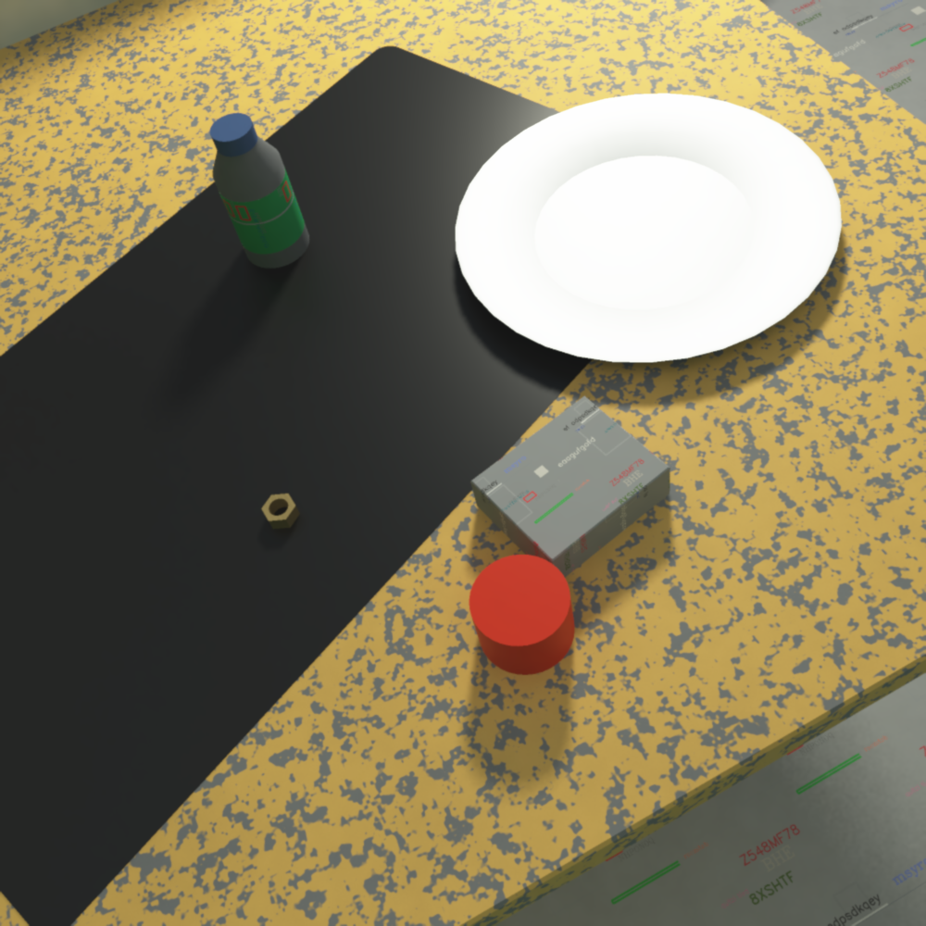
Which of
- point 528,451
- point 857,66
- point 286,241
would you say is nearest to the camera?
point 528,451

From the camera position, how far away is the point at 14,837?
580mm

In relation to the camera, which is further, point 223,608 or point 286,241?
point 286,241

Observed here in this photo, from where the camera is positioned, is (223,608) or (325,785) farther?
(223,608)

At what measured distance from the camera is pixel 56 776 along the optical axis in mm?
597

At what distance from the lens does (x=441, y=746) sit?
574 mm

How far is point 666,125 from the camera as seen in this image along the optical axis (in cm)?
81.1

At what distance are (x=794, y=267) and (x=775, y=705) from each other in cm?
30.5

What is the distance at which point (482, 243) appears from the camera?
0.766 m

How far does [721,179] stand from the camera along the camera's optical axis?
2.560ft

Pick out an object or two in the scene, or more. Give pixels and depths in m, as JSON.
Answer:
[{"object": "bottle", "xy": [256, 193], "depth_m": 0.746}, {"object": "plate", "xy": [648, 228], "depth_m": 0.763}]

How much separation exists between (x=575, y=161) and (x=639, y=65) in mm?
133

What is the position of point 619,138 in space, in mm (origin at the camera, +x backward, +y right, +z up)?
(-814, 121, 249)

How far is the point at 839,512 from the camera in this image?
61.8cm

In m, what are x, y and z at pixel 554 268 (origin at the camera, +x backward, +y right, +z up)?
(-0.755, 0.065, 0.139)

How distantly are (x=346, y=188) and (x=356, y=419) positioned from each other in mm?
232

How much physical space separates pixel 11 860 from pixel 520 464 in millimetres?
357

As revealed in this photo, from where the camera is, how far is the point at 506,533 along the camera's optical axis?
2.098 ft
